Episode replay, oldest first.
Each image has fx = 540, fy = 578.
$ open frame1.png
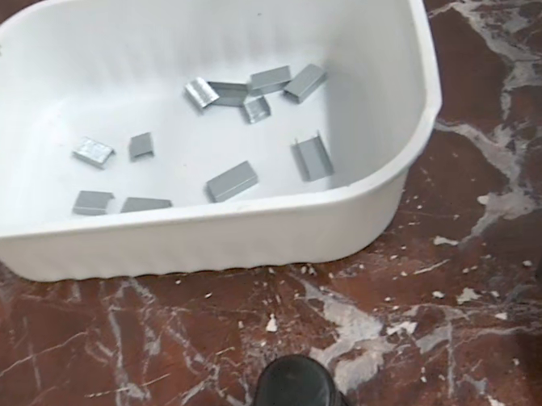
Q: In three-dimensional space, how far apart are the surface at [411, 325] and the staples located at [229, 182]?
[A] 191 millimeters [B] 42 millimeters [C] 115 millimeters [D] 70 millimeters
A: [C]
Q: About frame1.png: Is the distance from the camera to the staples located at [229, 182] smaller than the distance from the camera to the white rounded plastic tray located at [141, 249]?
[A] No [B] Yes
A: [A]
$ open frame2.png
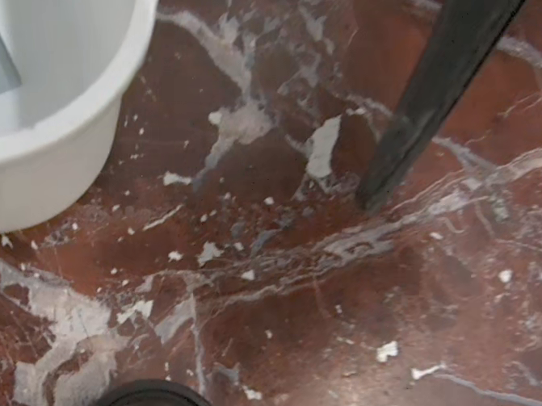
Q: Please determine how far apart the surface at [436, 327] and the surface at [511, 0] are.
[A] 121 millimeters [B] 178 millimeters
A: [A]
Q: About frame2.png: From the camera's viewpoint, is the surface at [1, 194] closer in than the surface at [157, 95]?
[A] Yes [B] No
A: [A]
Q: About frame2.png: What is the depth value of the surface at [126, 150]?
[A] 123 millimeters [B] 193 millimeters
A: [B]
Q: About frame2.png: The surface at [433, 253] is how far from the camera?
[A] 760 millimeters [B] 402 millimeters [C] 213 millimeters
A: [C]
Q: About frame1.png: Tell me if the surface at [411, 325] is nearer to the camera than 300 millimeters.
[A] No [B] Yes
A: [B]
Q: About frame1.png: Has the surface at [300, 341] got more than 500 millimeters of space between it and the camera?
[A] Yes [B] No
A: [B]
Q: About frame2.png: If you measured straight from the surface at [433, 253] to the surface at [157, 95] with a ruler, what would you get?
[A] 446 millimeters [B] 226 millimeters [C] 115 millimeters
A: [C]
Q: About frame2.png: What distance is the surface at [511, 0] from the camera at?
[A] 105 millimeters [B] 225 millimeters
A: [A]
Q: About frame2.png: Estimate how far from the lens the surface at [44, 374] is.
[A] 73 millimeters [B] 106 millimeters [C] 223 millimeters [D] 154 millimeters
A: [D]
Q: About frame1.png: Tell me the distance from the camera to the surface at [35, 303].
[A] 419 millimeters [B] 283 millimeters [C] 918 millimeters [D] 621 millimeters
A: [B]
